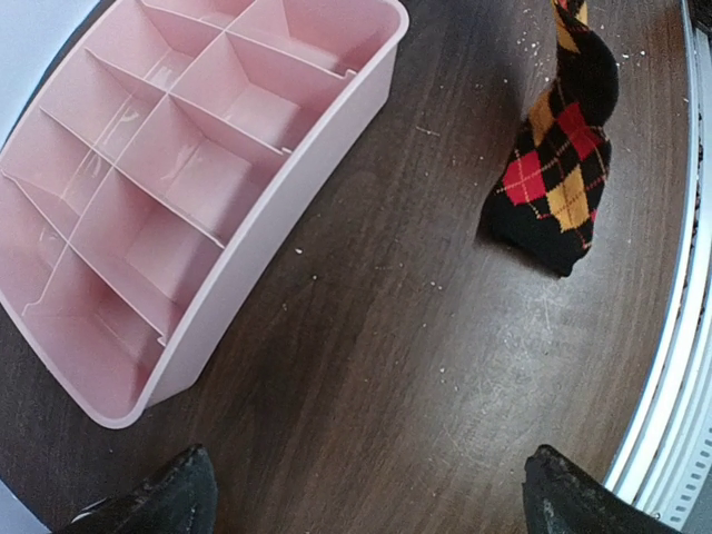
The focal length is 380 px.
left or right: which way does the pink tray at pixel (176, 145) go to reach the argyle sock at pixel (542, 205)?
[A] left
[B] right
Answer: [B] right
Would a 0.1 m advance of the gripper push its fingertips past the spot where they're even with the argyle sock at pixel (542, 205)?
[A] No
[B] Yes
Answer: [A] No
Can you tell me whether moving the gripper 0.082 m forward would bring its fingertips beyond the pink tray at pixel (176, 145)?
[A] No
[B] Yes
Answer: [A] No
